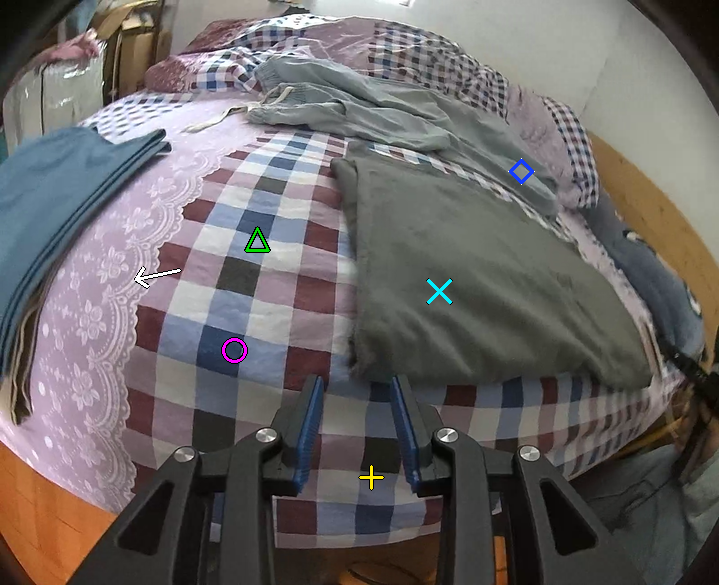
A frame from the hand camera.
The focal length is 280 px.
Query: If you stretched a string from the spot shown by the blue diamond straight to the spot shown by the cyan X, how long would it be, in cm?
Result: 61 cm
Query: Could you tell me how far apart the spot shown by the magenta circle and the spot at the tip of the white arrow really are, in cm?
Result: 8 cm
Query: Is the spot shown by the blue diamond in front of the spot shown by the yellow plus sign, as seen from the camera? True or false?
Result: false
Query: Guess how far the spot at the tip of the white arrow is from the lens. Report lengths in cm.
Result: 13 cm
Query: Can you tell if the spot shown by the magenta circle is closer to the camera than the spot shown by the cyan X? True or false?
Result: true
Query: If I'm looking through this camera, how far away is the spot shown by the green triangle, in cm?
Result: 18 cm
